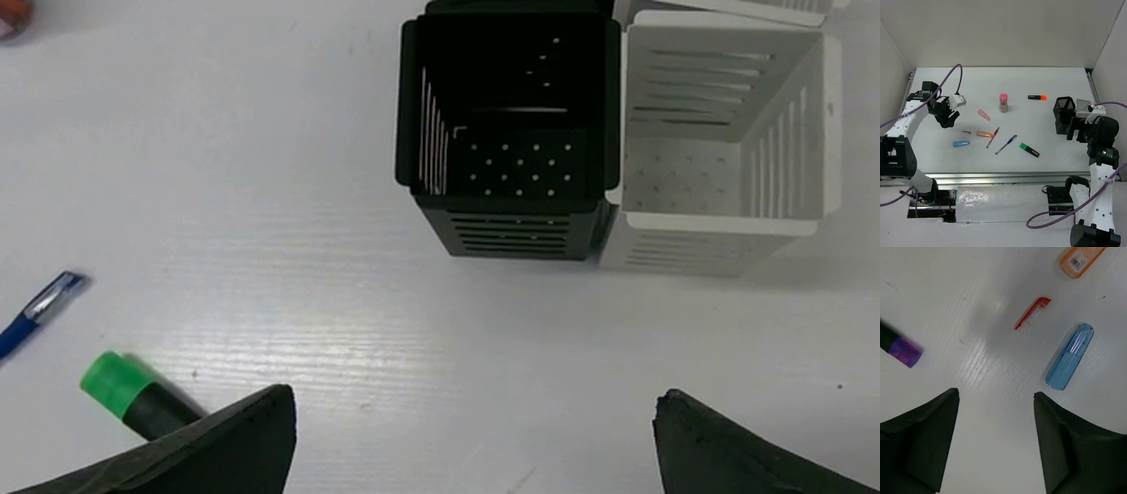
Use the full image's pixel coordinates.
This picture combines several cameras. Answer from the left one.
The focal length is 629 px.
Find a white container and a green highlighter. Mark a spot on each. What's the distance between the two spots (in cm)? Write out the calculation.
White container: at (721, 142), depth ≈ 33.6 cm
Green highlighter: at (133, 392), depth ≈ 33.2 cm
Offset across the image ≈ 34.3 cm
Depth offset = 33.6 - 33.2 = 0.4 cm
Distance = sqrt(offset across the image^2 + depth offset^2) = sqrt(34.3^2 + 0.4^2) = 34.3 cm
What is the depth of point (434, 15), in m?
0.246
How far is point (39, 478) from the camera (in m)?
0.346
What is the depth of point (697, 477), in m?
0.117
